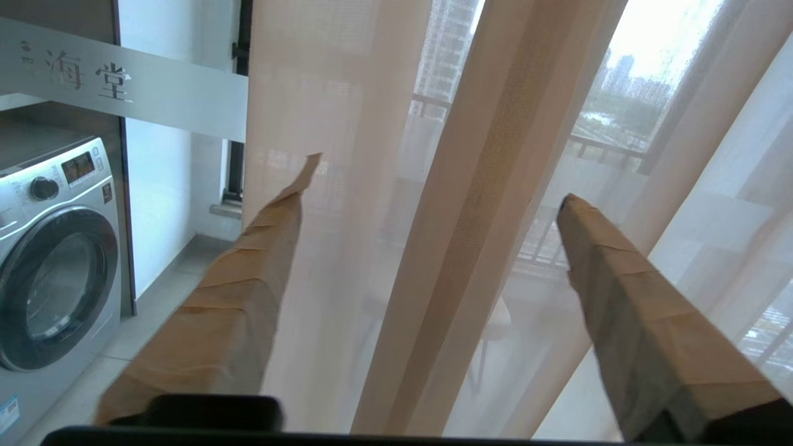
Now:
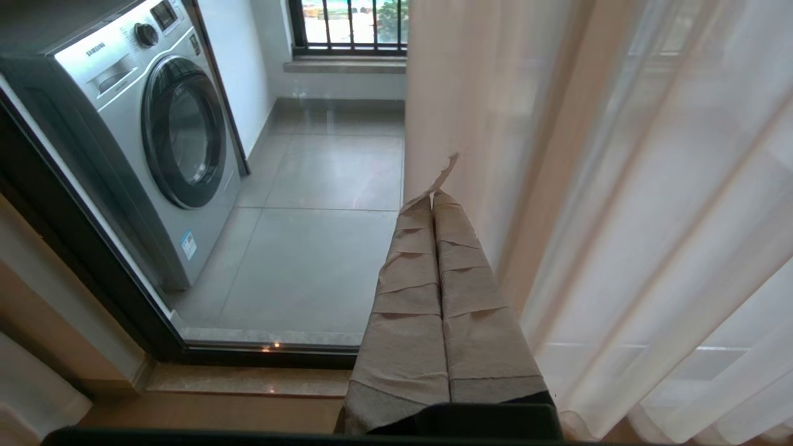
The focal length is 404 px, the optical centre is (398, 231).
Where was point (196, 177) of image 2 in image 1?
[49, 332]
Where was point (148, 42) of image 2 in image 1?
[43, 196]
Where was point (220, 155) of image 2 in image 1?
[97, 306]
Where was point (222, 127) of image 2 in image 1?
[112, 273]
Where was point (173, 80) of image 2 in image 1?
[62, 231]
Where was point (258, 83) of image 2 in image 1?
[176, 223]
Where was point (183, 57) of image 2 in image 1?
[84, 208]
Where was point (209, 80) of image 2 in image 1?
[111, 226]
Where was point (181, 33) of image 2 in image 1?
[93, 183]
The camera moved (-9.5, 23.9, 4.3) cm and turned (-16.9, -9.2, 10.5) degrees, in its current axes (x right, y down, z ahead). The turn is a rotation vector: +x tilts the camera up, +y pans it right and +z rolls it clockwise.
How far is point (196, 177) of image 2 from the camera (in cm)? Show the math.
In image 1: (49, 332)
Lens distortion: small
Corrected for the turn = (49, 332) rotated by (16.9, 9.2, -10.5) degrees = (171, 254)
Disparity in y = 254 − 177 = 77 px
Pixels from centre = 254 − 231 = 23 px
Depth = (focal length × move down − pixels from centre × move ahead) / disparity = (404 × 23.9 − 23 × 4.3) / 77 = (9655.6 − 98.9) / 77 = 9556.7 / 77 = 124.1 cm
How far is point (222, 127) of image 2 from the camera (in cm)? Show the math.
In image 1: (112, 273)
Lens distortion: small
Corrected for the turn = (112, 273) rotated by (16.9, 9.2, -10.5) degrees = (202, 196)
Disparity in y = 196 − 127 = 69 px
Pixels from centre = 196 − 231 = -35 px
Depth = (focal length × move down − pixels from centre × move ahead) / disparity = (404 × 23.9 − (-35) × 4.3) / 69 = (9655.6 − (-150.5)) / 69 = 9806.1 / 69 = 142.1 cm
